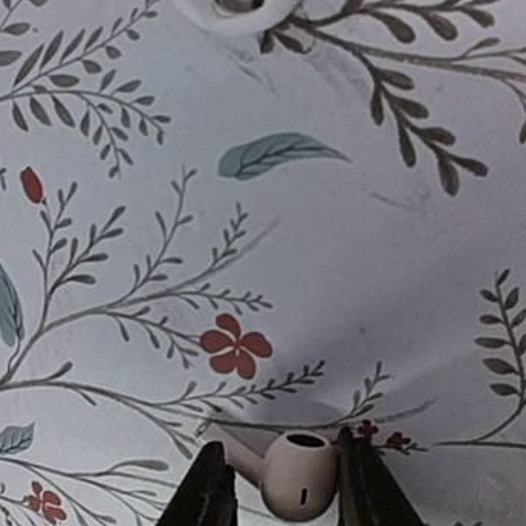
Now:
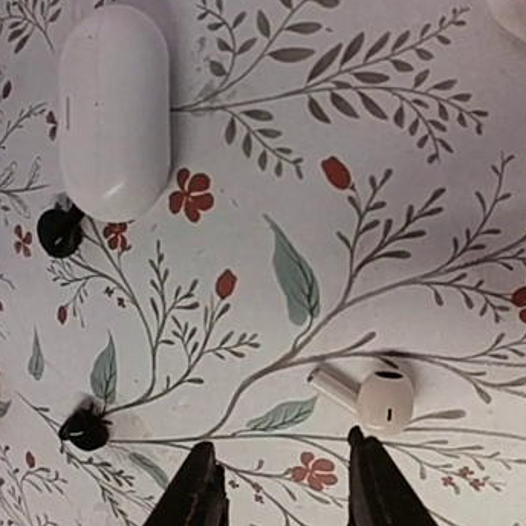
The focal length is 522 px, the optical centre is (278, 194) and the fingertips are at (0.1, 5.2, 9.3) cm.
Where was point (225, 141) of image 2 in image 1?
out of view
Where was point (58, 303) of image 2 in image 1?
out of view
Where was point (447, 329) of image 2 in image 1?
[136, 369]
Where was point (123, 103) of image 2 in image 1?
out of view
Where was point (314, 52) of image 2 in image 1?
[21, 55]
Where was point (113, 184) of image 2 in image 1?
out of view
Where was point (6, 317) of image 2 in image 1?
out of view
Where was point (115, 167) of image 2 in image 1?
out of view
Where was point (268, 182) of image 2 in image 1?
out of view
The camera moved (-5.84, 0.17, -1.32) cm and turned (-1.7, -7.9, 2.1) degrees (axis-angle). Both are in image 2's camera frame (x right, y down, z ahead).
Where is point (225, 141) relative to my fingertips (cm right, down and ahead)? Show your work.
Match in image 1: out of view, so can't triangulate
Depth ~ 15.1 cm
Right of the camera = (x - centre x) * depth / focal length = (225 - 278) * 15.1 / 522 = -1.5 cm
Down from the camera = (y - centre y) * depth / focal length = (141 - 194) * 15.1 / 522 = -1.5 cm
Offset = (right, down, depth) - fingertips = (-1.5, -1.5, 15.1) - (0.1, 5.2, 9.3) = (-1.6, -6.7, 5.8) cm
Is that point where the fingertips would close? no
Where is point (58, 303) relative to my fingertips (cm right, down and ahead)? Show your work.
Match in image 1: out of view, so can't triangulate
Depth ~ 19.3 cm
Right of the camera ~ -8.8 cm
Down from the camera ~ 4.4 cm
Offset = (right, down, depth) - fingertips = (-8.8, 4.4, 19.3) - (0.1, 5.2, 9.3) = (-8.9, -0.8, 10.0) cm
Is that point where the fingertips would close? no
